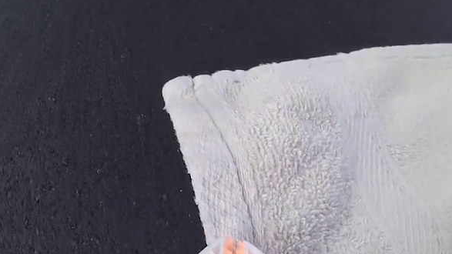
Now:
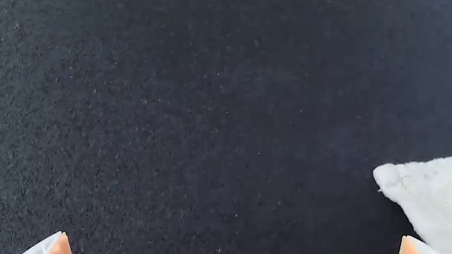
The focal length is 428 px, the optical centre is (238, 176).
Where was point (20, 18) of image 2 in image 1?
out of view
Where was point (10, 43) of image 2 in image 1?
out of view
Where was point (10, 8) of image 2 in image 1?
out of view
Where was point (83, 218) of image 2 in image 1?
out of view
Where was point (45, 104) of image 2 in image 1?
out of view
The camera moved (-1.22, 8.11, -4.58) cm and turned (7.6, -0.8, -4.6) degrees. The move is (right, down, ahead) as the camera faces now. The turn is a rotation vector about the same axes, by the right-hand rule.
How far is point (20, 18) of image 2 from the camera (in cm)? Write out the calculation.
Match in image 1: out of view, so can't triangulate
Estimated depth ≈ 20.9 cm
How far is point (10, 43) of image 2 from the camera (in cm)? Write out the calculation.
Match in image 1: out of view, so can't triangulate
Estimated depth ≈ 20.2 cm
